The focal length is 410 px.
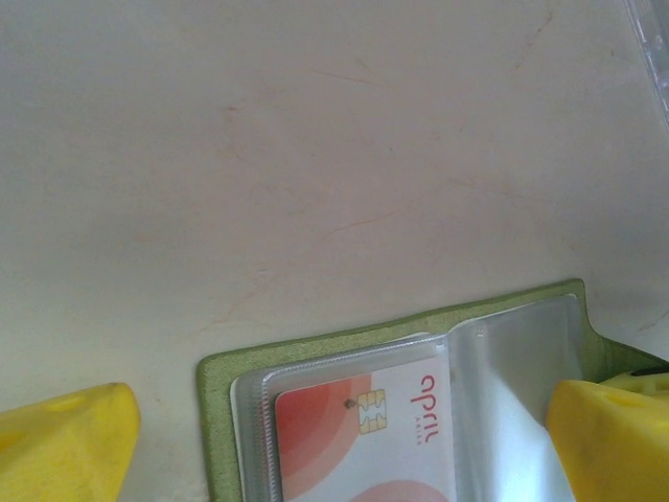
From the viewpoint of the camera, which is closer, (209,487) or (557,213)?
(209,487)

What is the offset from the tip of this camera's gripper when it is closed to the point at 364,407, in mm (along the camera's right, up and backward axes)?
(7, -13, -32)

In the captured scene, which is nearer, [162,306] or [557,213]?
[162,306]

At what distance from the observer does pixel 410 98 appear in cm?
13.8

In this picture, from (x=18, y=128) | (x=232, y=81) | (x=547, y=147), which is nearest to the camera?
(x=18, y=128)

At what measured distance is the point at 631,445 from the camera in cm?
6.8

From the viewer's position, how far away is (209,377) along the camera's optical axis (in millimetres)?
108

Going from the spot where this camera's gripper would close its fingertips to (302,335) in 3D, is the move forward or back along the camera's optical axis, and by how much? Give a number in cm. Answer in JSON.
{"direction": "forward", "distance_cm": 2.7}

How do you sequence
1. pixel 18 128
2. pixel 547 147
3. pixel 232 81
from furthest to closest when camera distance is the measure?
pixel 547 147 → pixel 232 81 → pixel 18 128

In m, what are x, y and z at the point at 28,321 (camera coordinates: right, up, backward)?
(-0.069, -0.016, -0.092)

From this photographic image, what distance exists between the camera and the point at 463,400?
142 millimetres

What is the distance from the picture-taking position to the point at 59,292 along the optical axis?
0.094 m

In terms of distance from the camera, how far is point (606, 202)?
0.187m

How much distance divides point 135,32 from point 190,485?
0.116 meters

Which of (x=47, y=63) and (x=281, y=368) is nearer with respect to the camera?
(x=47, y=63)

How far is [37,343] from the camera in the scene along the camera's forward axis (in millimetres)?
92

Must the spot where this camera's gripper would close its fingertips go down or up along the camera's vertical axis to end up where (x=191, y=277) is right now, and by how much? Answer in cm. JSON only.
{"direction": "up", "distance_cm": 2.8}

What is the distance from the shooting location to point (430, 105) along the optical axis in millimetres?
142

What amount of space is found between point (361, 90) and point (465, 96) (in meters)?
0.044

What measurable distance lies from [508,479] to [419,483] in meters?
0.041

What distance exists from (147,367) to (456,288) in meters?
0.101

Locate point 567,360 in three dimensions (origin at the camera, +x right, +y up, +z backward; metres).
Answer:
(0.095, -0.045, -0.167)

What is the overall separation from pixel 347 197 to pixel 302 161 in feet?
0.058

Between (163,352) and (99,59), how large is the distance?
74mm

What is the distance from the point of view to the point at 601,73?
0.609 ft

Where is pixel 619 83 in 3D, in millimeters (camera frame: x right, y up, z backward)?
(134, 79, -191)

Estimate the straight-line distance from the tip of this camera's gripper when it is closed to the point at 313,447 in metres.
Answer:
0.034
